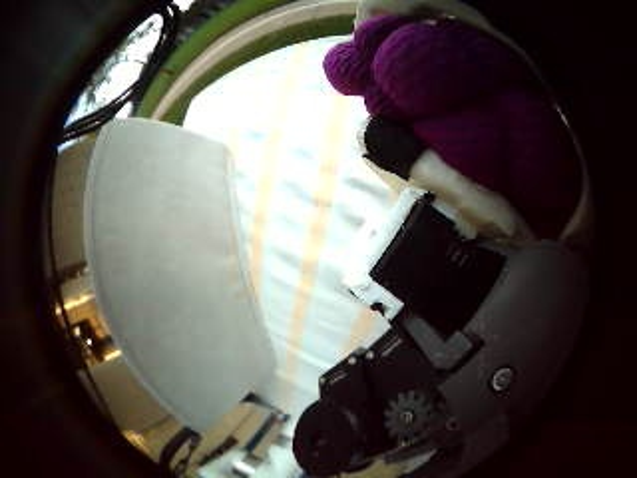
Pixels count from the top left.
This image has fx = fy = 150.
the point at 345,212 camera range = 12.4 cm
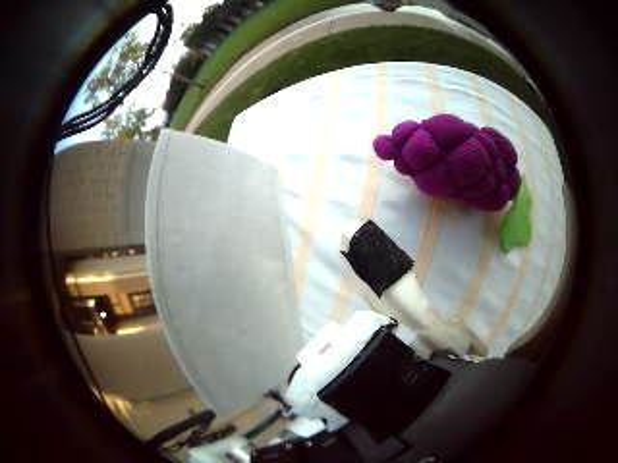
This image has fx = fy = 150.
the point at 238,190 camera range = 15.2 cm
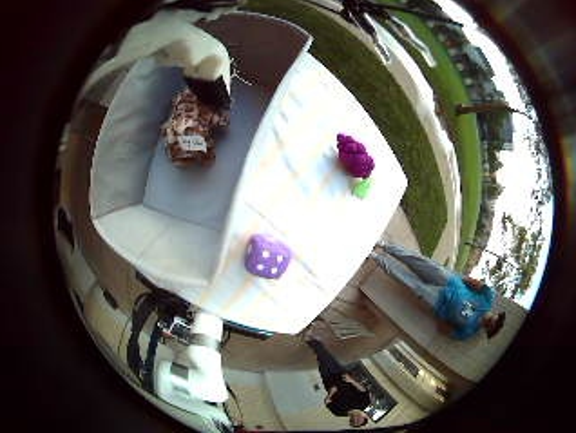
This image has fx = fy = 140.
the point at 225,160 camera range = 22.8 cm
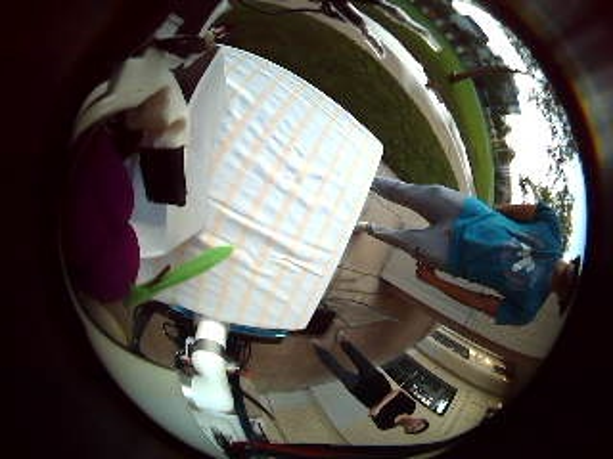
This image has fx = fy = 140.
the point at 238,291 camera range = 31.3 cm
